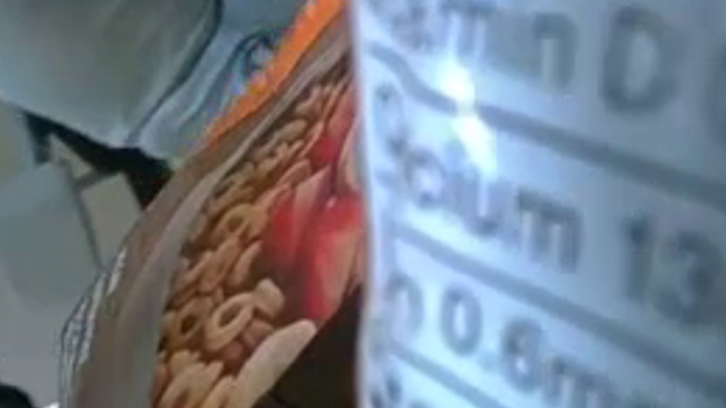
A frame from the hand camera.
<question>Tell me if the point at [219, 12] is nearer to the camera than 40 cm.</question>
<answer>No.</answer>
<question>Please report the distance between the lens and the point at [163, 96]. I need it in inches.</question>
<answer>Somewhere near 34.0 in.</answer>
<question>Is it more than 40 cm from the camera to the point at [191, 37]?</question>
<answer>Yes.</answer>
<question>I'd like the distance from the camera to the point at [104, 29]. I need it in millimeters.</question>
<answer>It's about 796 mm away.</answer>
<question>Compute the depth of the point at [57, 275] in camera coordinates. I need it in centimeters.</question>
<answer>It's 87.4 cm away.</answer>
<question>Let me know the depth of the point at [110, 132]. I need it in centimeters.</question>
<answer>88.7 cm.</answer>
